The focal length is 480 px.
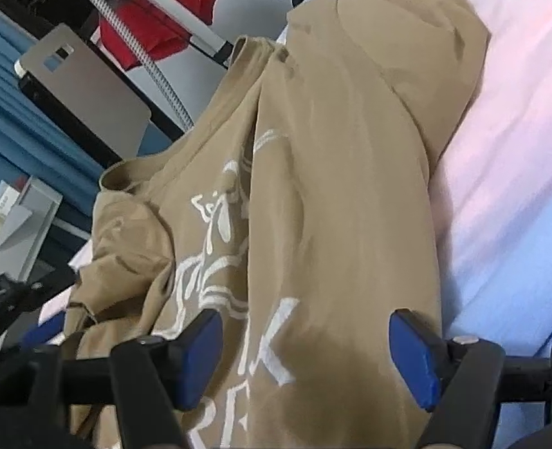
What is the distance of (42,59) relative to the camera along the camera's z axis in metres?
0.89

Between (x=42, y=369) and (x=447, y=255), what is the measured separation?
0.485 feet

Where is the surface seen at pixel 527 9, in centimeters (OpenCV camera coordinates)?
(12.9, -11.1, 20.5)

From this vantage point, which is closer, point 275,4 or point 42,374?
point 42,374

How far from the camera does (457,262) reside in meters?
0.17

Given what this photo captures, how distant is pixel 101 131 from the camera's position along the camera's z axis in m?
0.95

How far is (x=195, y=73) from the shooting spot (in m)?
1.55

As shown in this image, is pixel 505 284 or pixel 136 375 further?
pixel 505 284

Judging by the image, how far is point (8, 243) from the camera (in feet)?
4.94

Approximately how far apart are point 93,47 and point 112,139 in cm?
32.9

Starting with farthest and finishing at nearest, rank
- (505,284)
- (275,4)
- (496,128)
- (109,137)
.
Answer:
(275,4) > (109,137) > (496,128) > (505,284)

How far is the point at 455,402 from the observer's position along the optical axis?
71 millimetres

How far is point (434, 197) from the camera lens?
19.8cm

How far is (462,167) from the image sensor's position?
0.19 metres

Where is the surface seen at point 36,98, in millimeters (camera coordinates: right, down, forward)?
(-484, -247, 853)

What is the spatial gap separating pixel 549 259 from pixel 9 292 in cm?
30.6

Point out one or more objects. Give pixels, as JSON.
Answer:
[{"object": "tan T-shirt", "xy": [335, 167]}]
